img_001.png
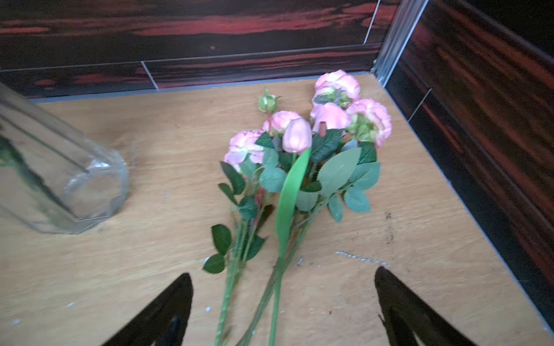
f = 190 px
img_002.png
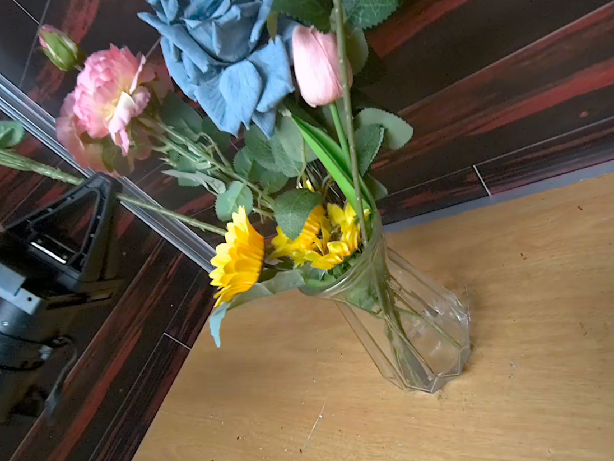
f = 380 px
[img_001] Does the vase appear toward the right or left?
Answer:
Left.
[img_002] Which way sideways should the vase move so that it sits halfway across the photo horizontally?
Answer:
Left.
